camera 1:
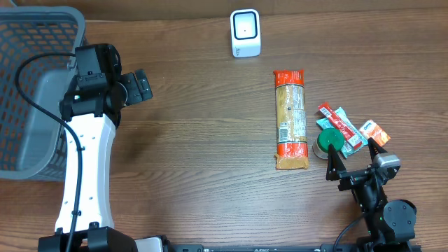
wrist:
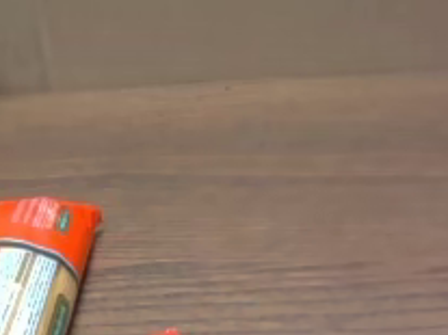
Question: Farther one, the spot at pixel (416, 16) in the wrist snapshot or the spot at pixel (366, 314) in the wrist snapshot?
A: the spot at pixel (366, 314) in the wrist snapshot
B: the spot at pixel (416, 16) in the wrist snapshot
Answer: B

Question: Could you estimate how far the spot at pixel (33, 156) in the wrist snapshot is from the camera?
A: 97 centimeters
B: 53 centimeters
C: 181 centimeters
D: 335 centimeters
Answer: B

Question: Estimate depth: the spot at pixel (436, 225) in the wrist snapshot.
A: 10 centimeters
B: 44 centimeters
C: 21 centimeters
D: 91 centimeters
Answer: B

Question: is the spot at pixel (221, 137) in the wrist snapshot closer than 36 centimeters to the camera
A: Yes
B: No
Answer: B

